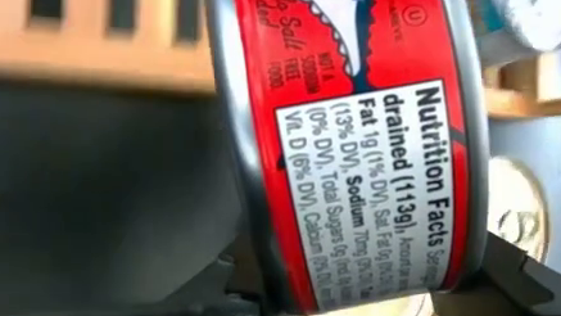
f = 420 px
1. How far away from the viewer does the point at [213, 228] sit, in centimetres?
Somewhere near 20.5 centimetres.
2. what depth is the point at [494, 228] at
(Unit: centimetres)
It's about 23.4 centimetres away.
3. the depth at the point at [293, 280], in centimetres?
About 6.6 centimetres.
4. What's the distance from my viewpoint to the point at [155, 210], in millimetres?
Roughly 194 millimetres.
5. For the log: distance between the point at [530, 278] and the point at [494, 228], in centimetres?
roughly 19.3 centimetres
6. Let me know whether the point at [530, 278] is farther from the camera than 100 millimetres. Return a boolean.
false
